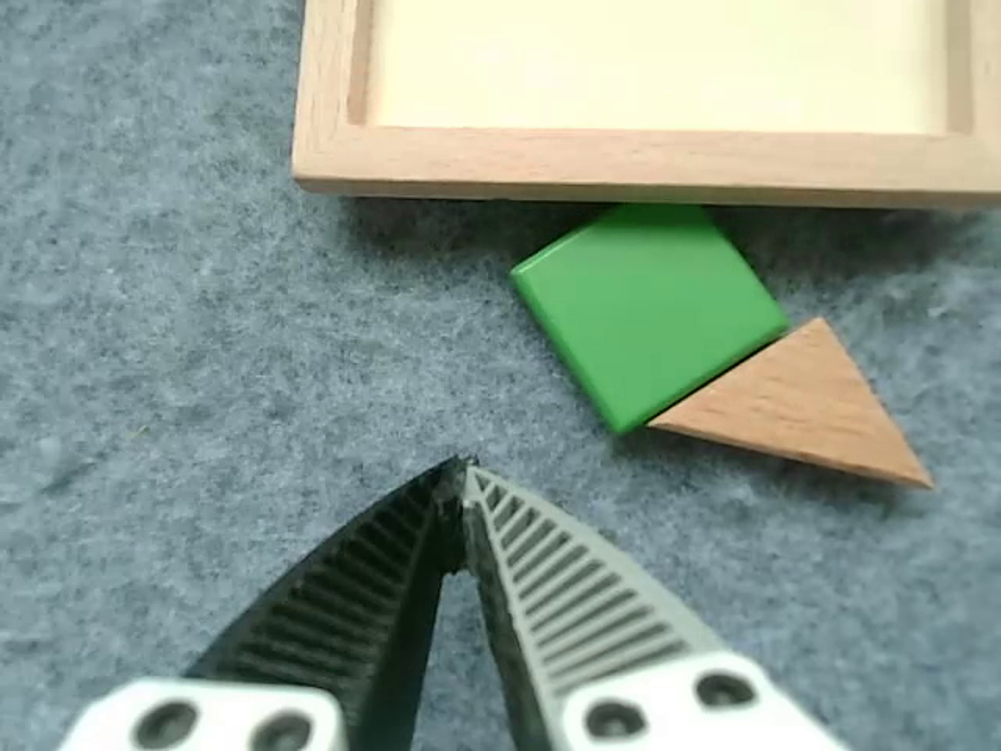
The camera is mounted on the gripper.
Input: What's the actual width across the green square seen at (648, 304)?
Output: ~3.5 cm
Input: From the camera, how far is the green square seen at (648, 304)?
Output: ~12.2 cm
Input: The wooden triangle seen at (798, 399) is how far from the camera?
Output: ~11.8 cm
